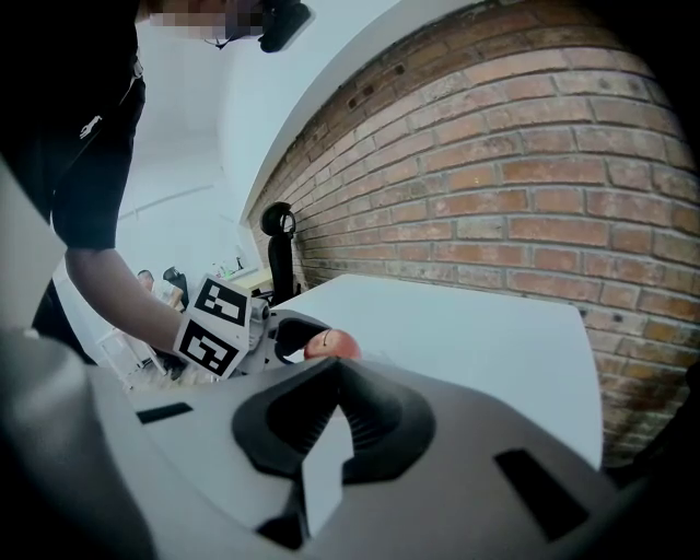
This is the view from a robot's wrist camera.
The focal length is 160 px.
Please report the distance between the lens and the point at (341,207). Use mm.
613 mm
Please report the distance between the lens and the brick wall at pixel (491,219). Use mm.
276 mm
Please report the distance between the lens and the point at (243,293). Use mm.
176 mm
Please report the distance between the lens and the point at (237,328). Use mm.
133 mm
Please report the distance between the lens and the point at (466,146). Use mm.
248 mm
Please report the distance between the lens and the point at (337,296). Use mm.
547 mm
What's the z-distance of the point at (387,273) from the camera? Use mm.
568 mm
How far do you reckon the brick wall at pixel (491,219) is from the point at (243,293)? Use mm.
466 mm
